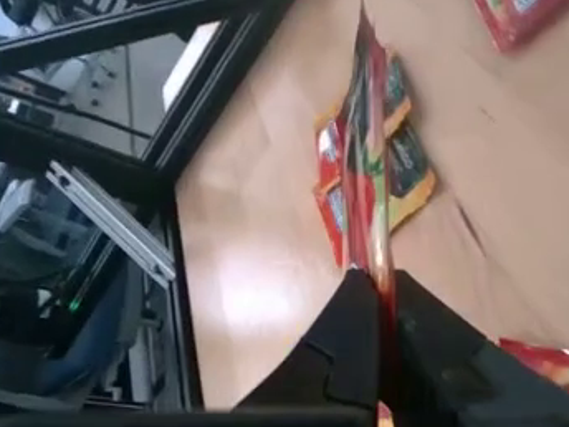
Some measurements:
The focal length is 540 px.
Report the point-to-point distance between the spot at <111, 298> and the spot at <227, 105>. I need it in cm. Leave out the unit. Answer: 146.9
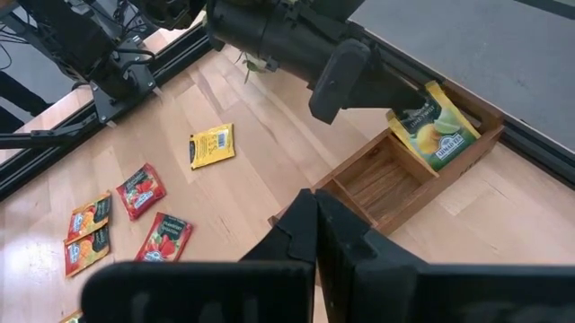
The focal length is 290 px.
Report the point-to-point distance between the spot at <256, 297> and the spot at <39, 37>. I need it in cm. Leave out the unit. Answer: 56.1
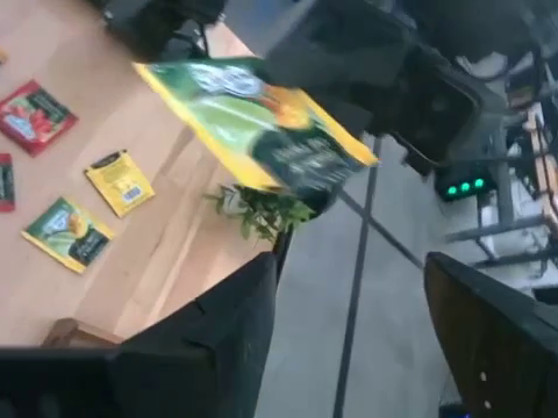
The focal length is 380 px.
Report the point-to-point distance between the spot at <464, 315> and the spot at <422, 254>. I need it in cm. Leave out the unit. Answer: 295.3
